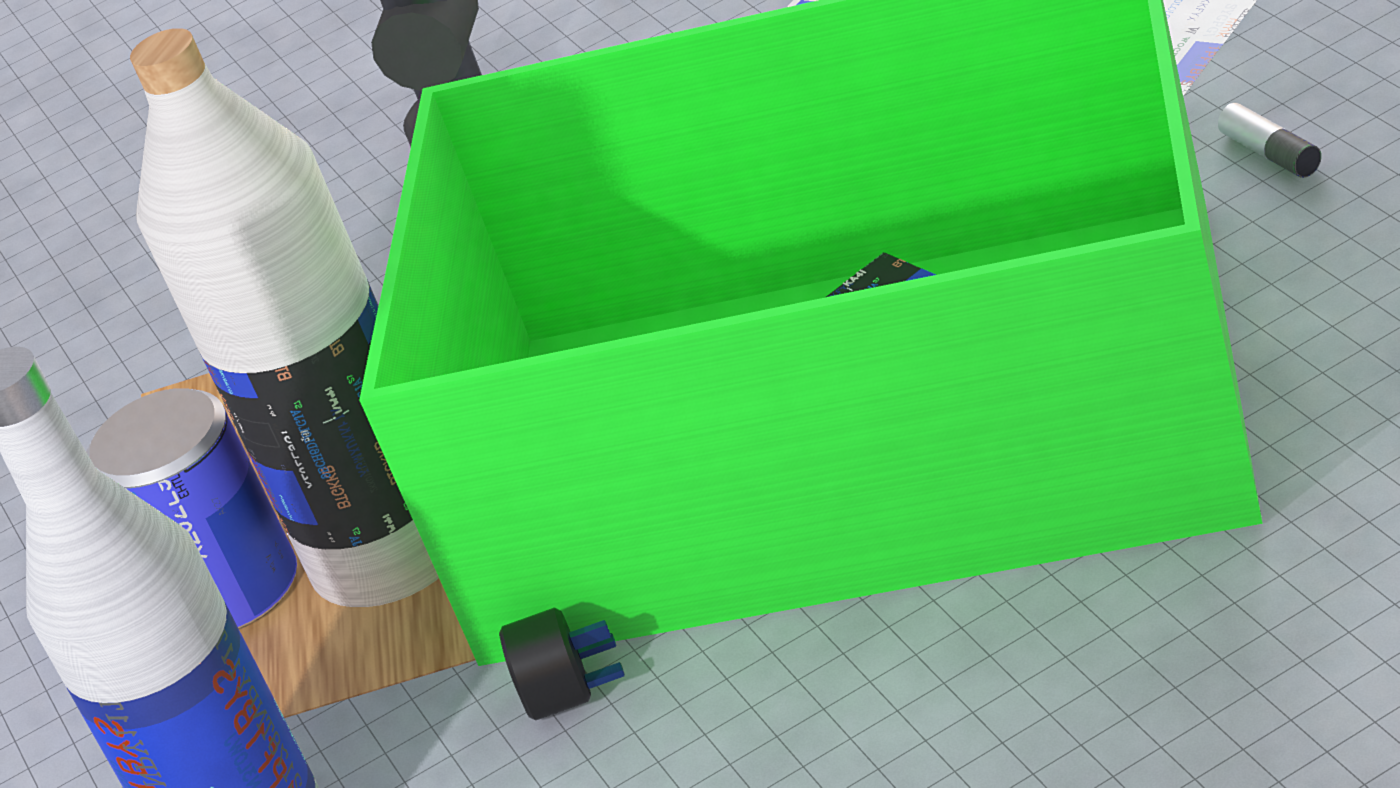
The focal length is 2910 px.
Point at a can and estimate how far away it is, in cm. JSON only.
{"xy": [202, 492], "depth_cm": 143.0}
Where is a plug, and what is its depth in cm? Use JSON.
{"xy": [555, 661], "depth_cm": 134.1}
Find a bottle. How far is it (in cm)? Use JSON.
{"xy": [275, 319], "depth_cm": 135.8}
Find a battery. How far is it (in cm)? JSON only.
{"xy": [1269, 140], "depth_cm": 153.9}
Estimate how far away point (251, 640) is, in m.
1.47
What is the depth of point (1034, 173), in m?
1.52
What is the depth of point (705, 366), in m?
1.29
